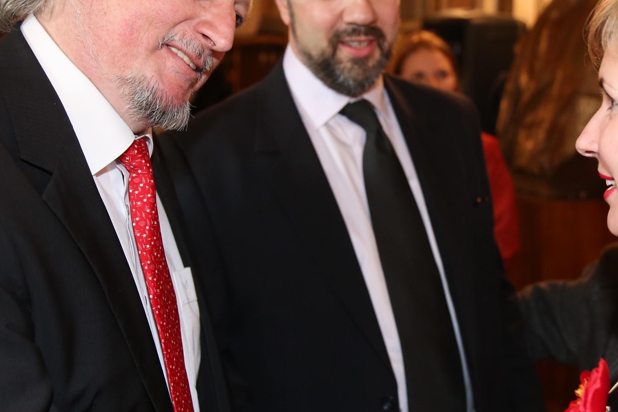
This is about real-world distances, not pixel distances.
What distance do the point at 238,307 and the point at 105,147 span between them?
65cm

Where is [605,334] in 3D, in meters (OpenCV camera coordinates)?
(0.70, 0.30, 2.10)

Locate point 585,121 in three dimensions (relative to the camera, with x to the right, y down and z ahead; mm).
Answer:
(1152, -357, 3766)

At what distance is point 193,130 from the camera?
2.25m

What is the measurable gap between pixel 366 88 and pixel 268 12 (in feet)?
26.0

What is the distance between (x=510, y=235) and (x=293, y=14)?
61.5 inches

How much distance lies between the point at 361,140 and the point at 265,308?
49cm

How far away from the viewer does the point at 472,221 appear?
229 centimetres

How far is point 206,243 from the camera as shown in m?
2.06

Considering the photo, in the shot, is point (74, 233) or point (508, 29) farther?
point (508, 29)

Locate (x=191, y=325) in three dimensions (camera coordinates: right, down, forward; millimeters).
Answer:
(-201, 210, 1674)

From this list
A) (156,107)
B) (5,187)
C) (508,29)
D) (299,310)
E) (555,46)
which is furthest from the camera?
(508,29)

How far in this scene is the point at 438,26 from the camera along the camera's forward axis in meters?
5.43

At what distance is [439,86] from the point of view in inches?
156

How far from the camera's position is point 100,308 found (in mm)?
1348

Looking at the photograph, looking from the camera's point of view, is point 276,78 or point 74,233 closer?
point 74,233

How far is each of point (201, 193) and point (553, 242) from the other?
226cm

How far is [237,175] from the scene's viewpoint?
2112 mm

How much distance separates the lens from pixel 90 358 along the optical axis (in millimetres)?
1326

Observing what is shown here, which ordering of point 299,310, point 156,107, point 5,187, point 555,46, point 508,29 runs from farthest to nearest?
point 508,29, point 555,46, point 299,310, point 156,107, point 5,187

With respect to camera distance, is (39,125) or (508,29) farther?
(508,29)

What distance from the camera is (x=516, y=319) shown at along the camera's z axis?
7.46 feet

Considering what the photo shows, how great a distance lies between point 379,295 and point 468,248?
0.28 m
